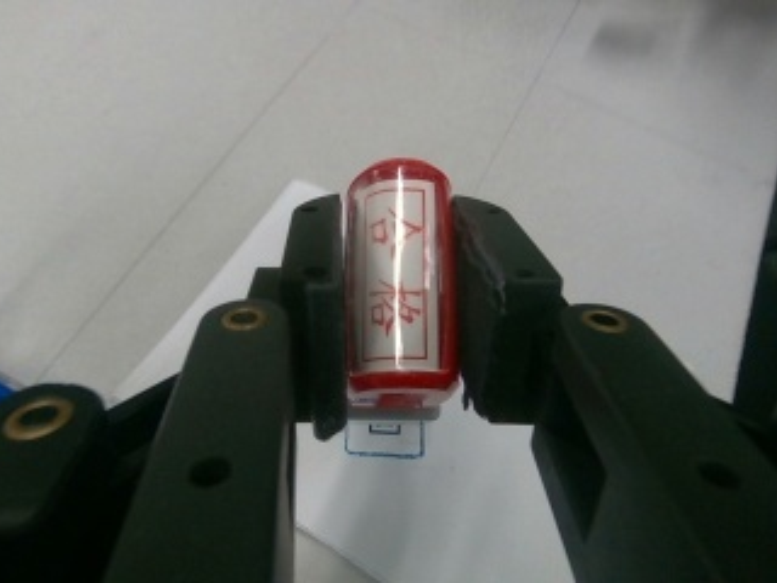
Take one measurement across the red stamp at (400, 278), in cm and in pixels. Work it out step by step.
Actual size: about 5.1 cm
Edges: (400, 159), (400, 409)
Size in the image = 409 - 159 = 250 px
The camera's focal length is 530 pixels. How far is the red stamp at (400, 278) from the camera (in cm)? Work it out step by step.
Distance from the camera = focal length * actual size / size in the image = 530 * 5.1 / 250 = 10.8 cm
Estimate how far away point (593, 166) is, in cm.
21.4
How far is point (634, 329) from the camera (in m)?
0.077
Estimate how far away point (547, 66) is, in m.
0.238
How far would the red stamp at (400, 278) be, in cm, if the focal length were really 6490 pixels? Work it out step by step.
Distance from the camera = focal length * actual size / size in the image = 6490 * 5.1 / 250 = 132.4 cm
